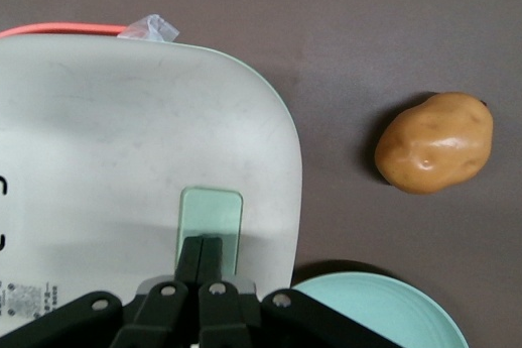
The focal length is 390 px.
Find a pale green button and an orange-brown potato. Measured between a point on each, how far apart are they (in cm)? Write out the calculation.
Pale green button: at (212, 211), depth ≈ 16.0 cm
Orange-brown potato: at (434, 141), depth ≈ 27.7 cm
Difference across the image ≈ 15.6 cm
Depth difference = 27.7 - 16.0 = 11.7 cm
Distance = √(difference across the image² + depth difference²) = √(15.6² + 11.7²) = 19.5 cm
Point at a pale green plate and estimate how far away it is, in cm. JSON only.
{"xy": [378, 319], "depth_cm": 33.4}
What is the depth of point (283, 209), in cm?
16.6
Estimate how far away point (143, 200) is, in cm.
16.2
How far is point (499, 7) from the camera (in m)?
0.320
